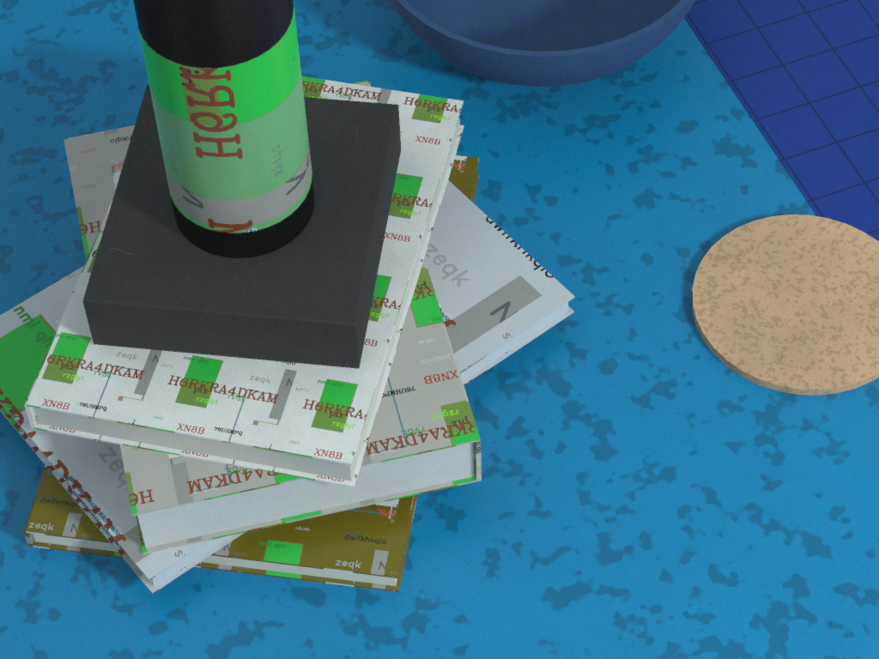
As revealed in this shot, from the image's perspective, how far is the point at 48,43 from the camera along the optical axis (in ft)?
3.312

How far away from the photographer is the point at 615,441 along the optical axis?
2.832ft

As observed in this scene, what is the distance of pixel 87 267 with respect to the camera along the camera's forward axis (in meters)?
0.838

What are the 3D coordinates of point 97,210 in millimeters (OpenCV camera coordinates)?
(-141, -49, 878)

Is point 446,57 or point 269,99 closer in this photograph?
point 269,99

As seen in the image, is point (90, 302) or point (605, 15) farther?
point (605, 15)

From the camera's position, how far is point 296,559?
32.27 inches

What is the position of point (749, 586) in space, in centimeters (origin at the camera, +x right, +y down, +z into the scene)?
(12.0, 9.9, 82.1)

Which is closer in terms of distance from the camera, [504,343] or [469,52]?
[504,343]

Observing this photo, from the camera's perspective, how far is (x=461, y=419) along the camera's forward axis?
809mm

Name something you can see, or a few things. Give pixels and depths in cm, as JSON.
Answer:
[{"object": "coaster", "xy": [792, 304], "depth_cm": 89.8}]

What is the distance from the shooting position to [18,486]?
0.857 meters

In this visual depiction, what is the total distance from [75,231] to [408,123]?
0.164 metres

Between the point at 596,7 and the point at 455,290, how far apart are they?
198 mm

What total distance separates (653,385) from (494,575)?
0.112 meters

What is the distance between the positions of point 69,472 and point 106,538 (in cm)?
3.0

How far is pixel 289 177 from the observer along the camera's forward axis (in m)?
0.781

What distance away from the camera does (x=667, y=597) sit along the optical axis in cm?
81.9
